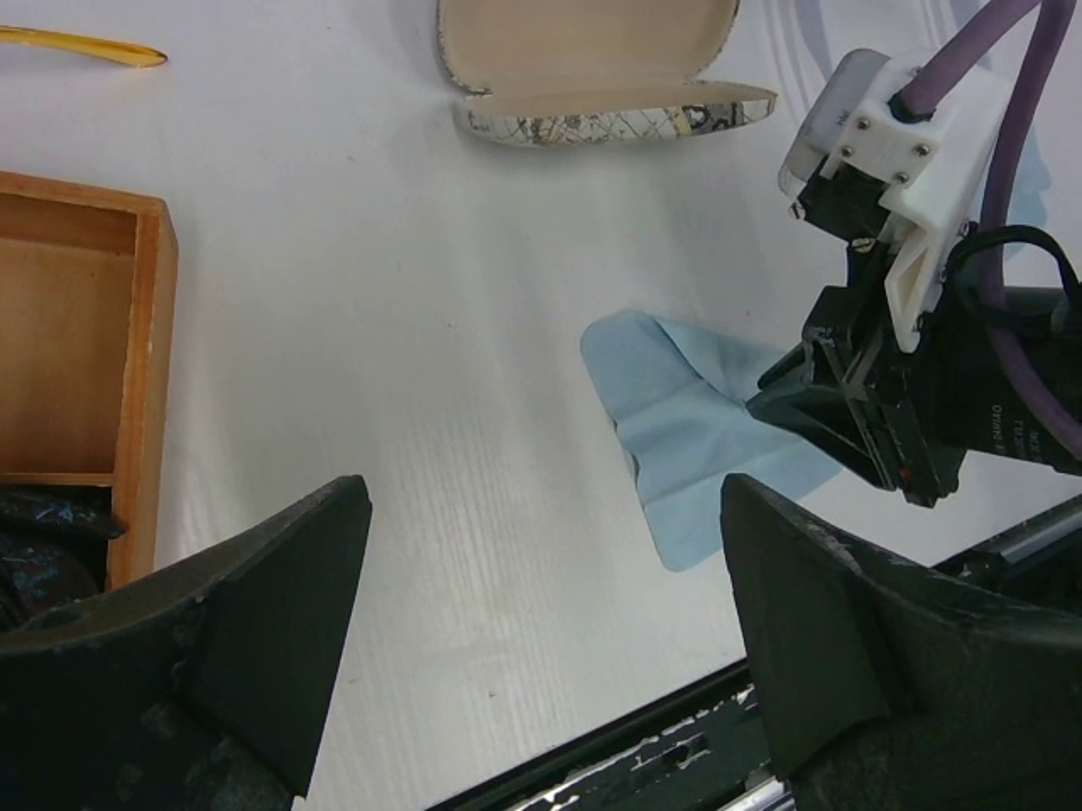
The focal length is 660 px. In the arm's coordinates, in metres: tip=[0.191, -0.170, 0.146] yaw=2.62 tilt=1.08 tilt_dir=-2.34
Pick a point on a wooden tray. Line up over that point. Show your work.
Wooden tray: at (88, 254)
Spot straight below the gripper: (406, 495)
Offset right in the picture ≈ -0.116 m
Offset up in the picture ≈ 0.084 m
Picture right, in the arm's axes = (cos(yaw), sin(yaw)) = (cos(2.62), sin(2.62)) = (-0.867, 0.498)
Picture up, in the arm's axes = (-sin(yaw), cos(yaw)) = (-0.498, -0.867)
Move = offset right × picture right + offset up × picture up = -0.116 × (-0.867, 0.498) + 0.084 × (-0.498, -0.867) = (0.059, -0.131) m
New position = tip + move = (0.191, -0.170) + (0.059, -0.131) = (0.250, -0.301) m
Distance to move = √(0.059² + (-0.131)²) = 0.144 m
Lined up before the move (within 0.02 m)? 0.144 ≥ 0.02, so no
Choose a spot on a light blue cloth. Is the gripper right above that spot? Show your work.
Light blue cloth: at (673, 384)
Spot straight below the gripper: (406, 495)
Offset right in the picture ≈ 0.132 m
Offset up in the picture ≈ 0.055 m
Picture right, in the arm's axes = (cos(yaw), sin(yaw)) = (cos(2.62), sin(2.62)) = (-0.867, 0.498)
Picture up, in the arm's axes = (-sin(yaw), cos(yaw)) = (-0.498, -0.867)
Move = offset right × picture right + offset up × picture up = 0.132 × (-0.867, 0.498) + 0.055 × (-0.498, -0.867) = (-0.142, 0.018) m
New position = tip + move = (0.191, -0.170) + (-0.142, 0.018) = (0.049, -0.152) m
Distance to move = √((-0.142)² + 0.018²) = 0.143 m
Lined up (within 0.02 m)? 0.143 ≥ 0.02, so no
